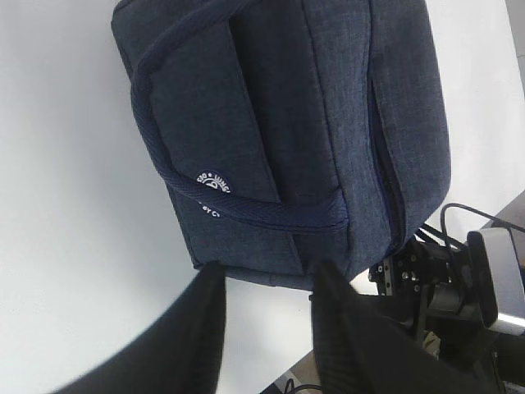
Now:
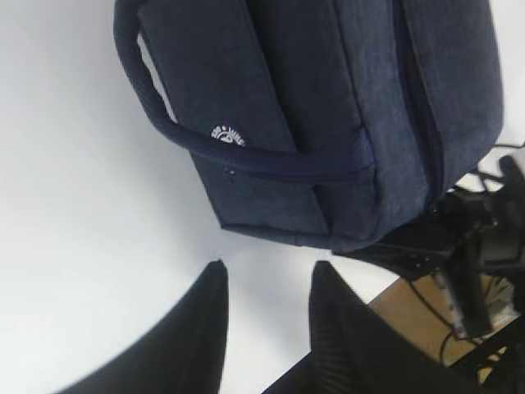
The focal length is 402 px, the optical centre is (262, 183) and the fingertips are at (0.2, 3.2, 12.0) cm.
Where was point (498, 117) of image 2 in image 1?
[447, 180]
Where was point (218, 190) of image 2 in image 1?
[197, 231]
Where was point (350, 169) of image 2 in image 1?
[328, 223]
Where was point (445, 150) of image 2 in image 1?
[407, 208]
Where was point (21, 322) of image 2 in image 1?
out of view
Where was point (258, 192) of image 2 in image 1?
[239, 235]
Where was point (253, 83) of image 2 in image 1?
[242, 138]
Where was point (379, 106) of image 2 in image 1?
[353, 169]
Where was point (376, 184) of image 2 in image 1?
[348, 235]
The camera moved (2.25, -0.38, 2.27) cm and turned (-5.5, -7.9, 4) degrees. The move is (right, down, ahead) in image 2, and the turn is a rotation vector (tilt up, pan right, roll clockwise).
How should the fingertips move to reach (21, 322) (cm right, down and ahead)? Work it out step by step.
Match in image 1: out of view, so can't triangulate
Depth by eye ≈ 26.9 cm
Right of the camera ≈ -15.9 cm
Down from the camera ≈ 9.1 cm
From the fingertips = (right, down, depth) − fingertips = (-15.9, 9.1, 26.9) − (0.2, 3.2, 12.0) = (-16.1, 5.9, 14.9) cm
Between the fingers? no
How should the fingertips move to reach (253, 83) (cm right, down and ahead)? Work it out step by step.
Match in image 1: (242, 138)
Lens distortion: small
Corrected for the turn = (242, 138) rotated by (5.5, 7.9, -4) degrees = (293, 98)
Disparity in x = 293 − 253 = 40 px
Pixels from centre = 293 − 262 = 31 px
Depth = (focal length × move right − pixels from centre × move ahead) / disparity = (402 × 2.25 − 31 × 2.27) / 40 = (904.5 − 70.37) / 40 = 834.13 / 40 = 20.9 cm
Right of the camera = (x − centre x) × depth / focal length = (253 − 262) × 20.9 / 402 = -0.5 cm
Down from the camera = (y − centre y) × depth / focal length = (83 − 183) × 20.9 / 402 = -5.2 cm
From the fingertips = (right, down, depth) − fingertips = (-0.5, -5.2, 20.9) − (0.2, 3.2, 12.0) = (-0.7, -8.4, 8.9) cm
Between the fingers? no
